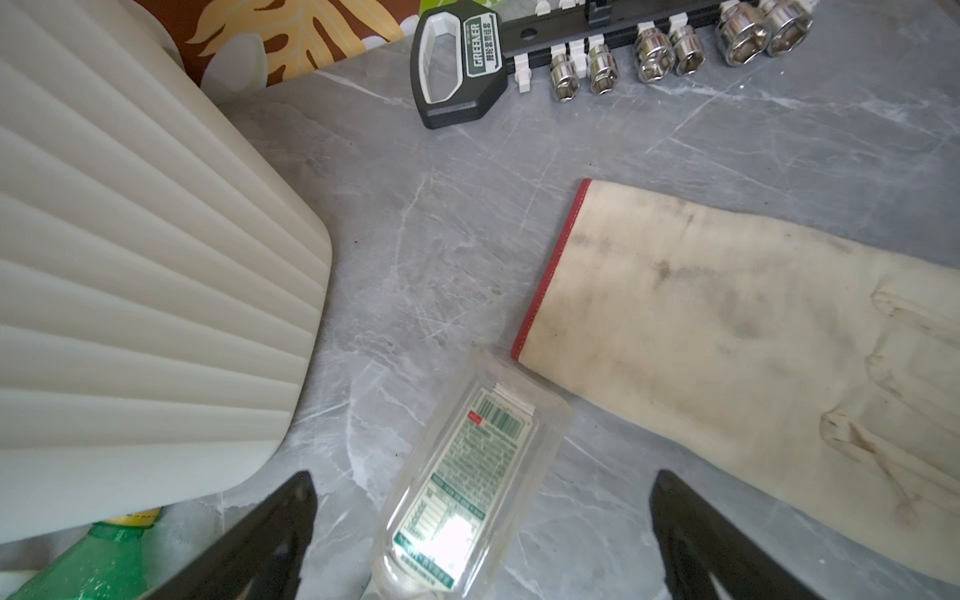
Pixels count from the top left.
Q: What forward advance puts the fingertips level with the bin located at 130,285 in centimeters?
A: 5.5 cm.
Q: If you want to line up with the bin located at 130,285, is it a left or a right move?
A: Left.
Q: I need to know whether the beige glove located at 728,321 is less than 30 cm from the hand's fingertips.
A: Yes.
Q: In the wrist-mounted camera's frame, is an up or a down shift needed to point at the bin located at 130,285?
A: Up.
